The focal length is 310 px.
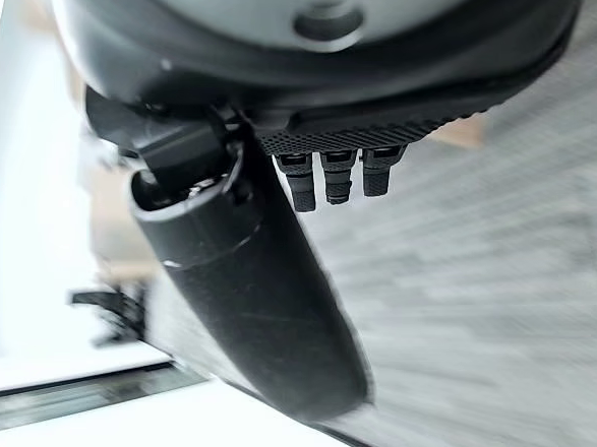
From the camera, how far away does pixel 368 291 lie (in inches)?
37.26

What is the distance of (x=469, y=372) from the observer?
2.250 ft

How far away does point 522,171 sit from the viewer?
2.042ft

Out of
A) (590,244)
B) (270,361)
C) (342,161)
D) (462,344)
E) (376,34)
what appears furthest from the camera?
(462,344)

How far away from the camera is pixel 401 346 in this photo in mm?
839

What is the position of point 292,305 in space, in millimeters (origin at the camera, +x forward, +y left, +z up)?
(67, 1, -18)

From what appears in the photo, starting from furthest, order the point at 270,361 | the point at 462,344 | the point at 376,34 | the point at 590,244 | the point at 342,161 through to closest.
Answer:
1. the point at 462,344
2. the point at 590,244
3. the point at 342,161
4. the point at 270,361
5. the point at 376,34

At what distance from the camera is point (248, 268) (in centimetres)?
6.2

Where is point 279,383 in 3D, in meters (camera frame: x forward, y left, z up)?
(0.075, 0.005, -0.040)

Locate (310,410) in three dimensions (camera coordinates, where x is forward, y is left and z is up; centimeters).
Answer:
(8.0, -0.3, -5.0)

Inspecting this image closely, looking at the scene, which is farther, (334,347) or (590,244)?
(590,244)

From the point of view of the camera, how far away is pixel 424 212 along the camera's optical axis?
2.642 ft

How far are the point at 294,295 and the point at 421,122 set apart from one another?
48mm

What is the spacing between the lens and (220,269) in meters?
0.06

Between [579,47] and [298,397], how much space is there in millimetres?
784

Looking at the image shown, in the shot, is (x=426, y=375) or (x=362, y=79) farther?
(x=426, y=375)

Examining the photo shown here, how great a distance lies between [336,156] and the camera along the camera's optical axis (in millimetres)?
130

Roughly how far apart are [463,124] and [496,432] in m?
0.67

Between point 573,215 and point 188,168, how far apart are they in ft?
2.33

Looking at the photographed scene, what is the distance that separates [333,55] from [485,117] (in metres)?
0.79

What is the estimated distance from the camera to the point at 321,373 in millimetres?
76

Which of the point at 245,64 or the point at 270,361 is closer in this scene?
the point at 245,64

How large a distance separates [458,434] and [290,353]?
2.831 ft
